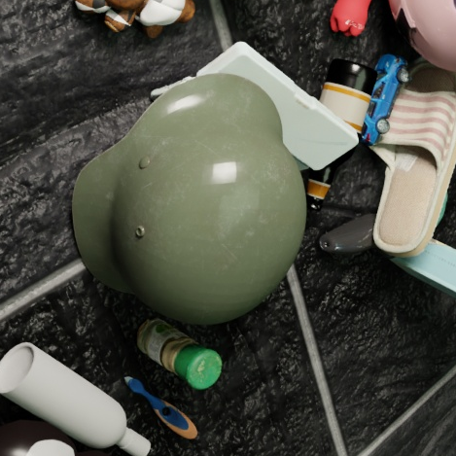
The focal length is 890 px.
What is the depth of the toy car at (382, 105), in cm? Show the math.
Endpoints: (390, 53), (371, 145)
True size ~ 11.8 cm
Apparent size = sqrt((390 - 371)**2 + (145 - 53)**2) = 94 px
Depth = focal length * true size / apparent size = 890 * 11.8 / 94 = 111.7 cm
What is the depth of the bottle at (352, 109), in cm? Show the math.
Endpoints: (356, 61), (312, 208)
True size ~ 18.4 cm
Apparent size = sqrt((356 - 312)**2 + (208 - 61)**2) = 153 px
Depth = focal length * true size / apparent size = 890 * 18.4 / 153 = 107.0 cm
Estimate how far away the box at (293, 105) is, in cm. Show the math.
Endpoints: (215, 57), (340, 157)
True size ~ 16.9 cm
Apparent size = sqrt((340 - 215)**2 + (157 - 57)**2) = 160 px
Depth = focal length * true size / apparent size = 890 * 16.9 / 160 = 94.0 cm
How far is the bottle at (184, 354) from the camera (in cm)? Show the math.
Endpoints: (139, 327), (218, 379)
True size ~ 9.9 cm
Apparent size = sqrt((218 - 139)**2 + (379 - 327)**2) = 95 px
Depth = focal length * true size / apparent size = 890 * 9.9 / 95 = 92.7 cm
